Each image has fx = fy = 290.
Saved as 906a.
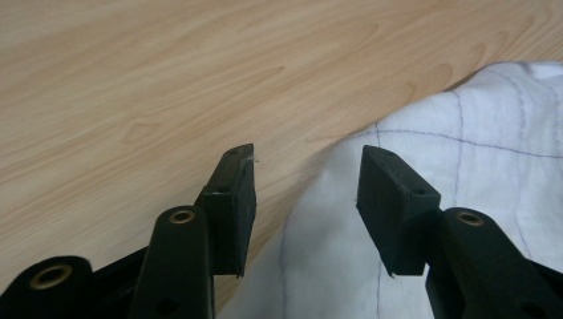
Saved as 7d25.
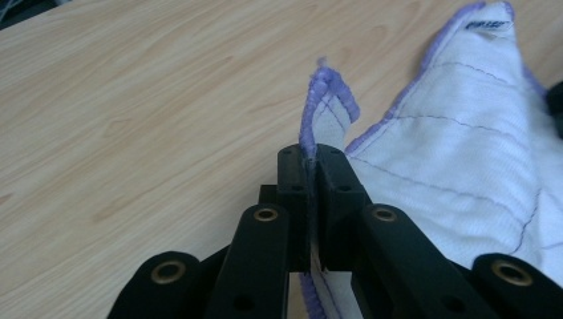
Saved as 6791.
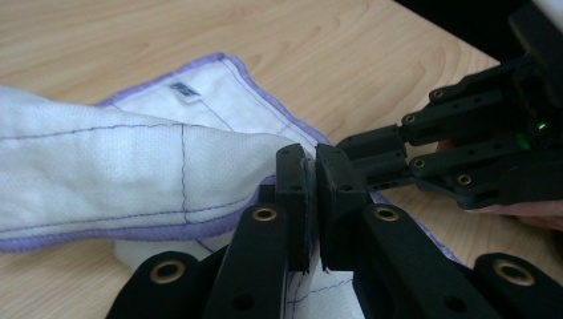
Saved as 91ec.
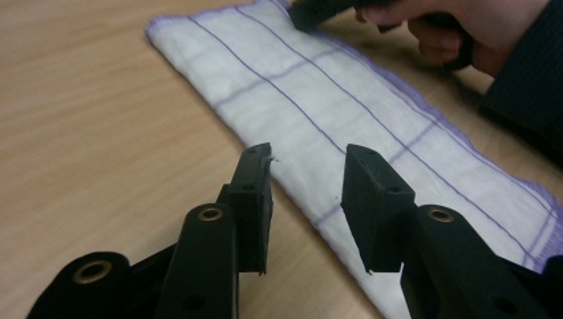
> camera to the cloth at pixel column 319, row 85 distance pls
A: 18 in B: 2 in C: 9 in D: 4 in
C
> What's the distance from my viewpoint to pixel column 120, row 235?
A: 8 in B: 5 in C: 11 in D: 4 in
B
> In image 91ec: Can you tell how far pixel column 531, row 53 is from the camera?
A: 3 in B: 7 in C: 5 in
B
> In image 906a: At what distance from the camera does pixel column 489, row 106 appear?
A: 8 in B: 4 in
A
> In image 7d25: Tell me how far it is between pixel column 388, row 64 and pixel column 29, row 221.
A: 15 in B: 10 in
B
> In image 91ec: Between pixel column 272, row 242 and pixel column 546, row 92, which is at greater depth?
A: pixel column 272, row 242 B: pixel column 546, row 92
B
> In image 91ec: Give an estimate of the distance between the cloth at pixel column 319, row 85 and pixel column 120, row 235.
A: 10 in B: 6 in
B
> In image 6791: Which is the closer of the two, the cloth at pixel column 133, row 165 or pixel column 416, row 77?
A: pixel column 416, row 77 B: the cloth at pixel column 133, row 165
B
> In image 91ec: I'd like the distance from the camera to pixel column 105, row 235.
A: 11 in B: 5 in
B
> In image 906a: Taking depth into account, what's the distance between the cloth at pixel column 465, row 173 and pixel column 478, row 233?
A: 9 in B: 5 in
B
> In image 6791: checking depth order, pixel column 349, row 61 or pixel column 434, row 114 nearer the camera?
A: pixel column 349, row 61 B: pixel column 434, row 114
B
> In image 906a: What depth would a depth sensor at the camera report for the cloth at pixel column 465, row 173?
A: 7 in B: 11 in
A
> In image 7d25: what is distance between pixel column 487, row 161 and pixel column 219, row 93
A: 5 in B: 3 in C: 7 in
C
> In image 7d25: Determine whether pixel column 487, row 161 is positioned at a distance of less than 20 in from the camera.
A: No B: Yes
B
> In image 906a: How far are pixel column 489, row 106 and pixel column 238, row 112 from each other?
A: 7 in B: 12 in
A
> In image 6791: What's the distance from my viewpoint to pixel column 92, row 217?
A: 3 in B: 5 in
B
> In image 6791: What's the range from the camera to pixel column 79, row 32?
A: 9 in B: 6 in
A
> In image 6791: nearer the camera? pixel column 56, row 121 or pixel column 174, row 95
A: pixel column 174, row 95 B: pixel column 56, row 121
B
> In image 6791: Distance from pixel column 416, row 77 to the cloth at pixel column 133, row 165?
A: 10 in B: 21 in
A
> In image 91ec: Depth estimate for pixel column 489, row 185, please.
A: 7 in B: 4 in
A
